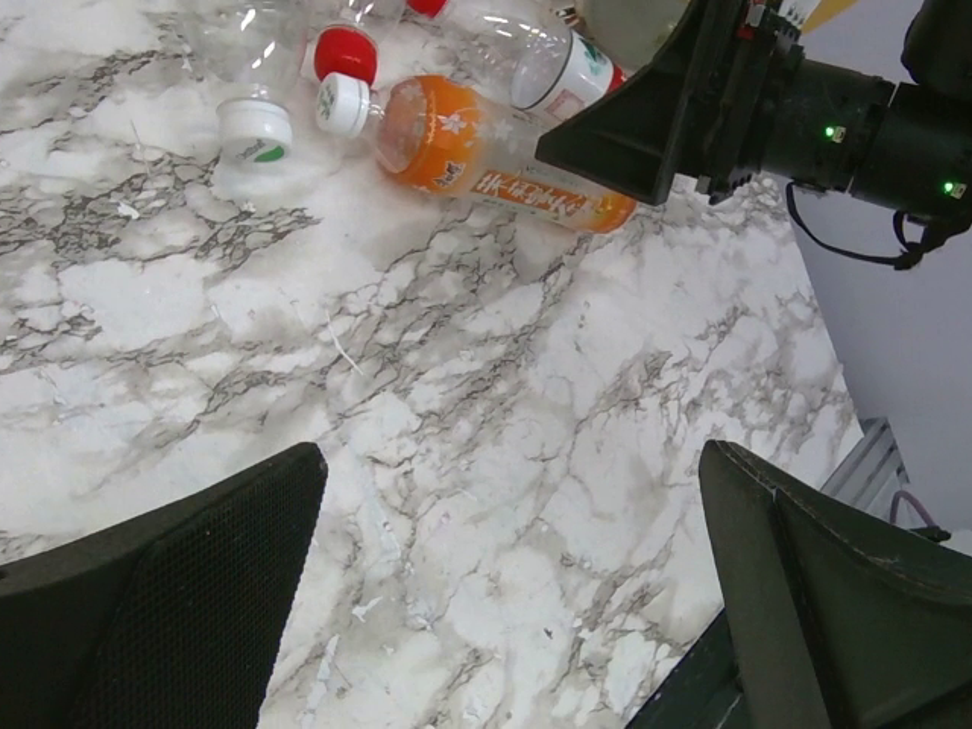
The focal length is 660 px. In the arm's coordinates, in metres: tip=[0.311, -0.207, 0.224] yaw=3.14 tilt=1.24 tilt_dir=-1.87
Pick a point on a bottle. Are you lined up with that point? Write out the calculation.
Bottle: at (453, 143)
Where the gripper would land, going straight down: (225, 503)
Error right in the picture ≈ 0.079 m
Error up in the picture ≈ 0.193 m
Picture right, in the arm's axes = (cos(yaw), sin(yaw)) = (cos(3.14), sin(3.14)) = (-1.000, 0.002)
Picture up, in the arm's axes = (-sin(yaw), cos(yaw)) = (-0.002, -1.000)
Move = error right × picture right + error up × picture up = 0.079 × (-1.000, 0.002) + 0.193 × (-0.002, -1.000) = (-0.079, -0.193) m
Goal = tip + move = (0.311, -0.207) + (-0.079, -0.193) = (0.232, -0.400) m
Distance to move = √((-0.079)² + (-0.193)²) = 0.209 m
Lined up (within 0.02 m)? 0.209 ≥ 0.02, so no
